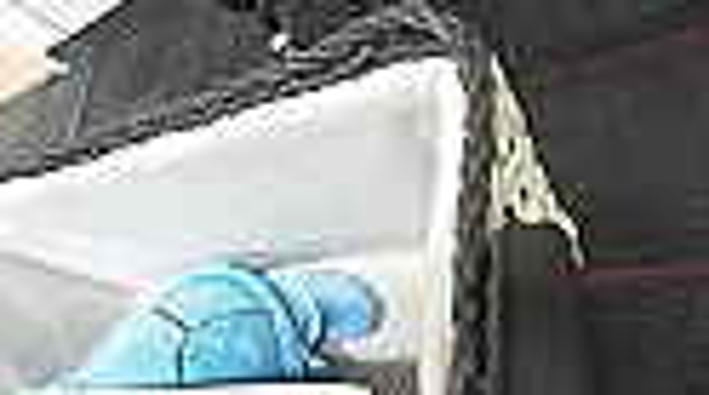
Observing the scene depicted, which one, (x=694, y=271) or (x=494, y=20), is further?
(x=494, y=20)

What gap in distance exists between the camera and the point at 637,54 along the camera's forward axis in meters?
0.708

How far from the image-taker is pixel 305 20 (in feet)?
3.997

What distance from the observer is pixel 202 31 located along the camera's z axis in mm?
1460

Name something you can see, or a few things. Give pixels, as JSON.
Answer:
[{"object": "blue soft toy", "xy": [214, 329]}]

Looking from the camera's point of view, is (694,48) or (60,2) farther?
(60,2)

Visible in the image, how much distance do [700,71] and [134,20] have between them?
160.9 centimetres

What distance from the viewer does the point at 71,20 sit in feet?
5.616

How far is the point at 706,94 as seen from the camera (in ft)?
2.083

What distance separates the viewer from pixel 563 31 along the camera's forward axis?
795mm

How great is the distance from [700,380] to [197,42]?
1.398m

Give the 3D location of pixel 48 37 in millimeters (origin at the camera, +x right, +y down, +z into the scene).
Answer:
(-1042, -544, 1777)

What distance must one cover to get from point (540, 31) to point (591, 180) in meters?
0.282

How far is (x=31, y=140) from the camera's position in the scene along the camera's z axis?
6.452 feet

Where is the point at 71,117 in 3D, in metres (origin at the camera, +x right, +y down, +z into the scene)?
(-0.991, -0.279, 1.811)

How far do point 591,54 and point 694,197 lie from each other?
0.270m

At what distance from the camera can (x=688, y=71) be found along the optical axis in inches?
25.90

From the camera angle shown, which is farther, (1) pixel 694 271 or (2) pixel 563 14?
(2) pixel 563 14
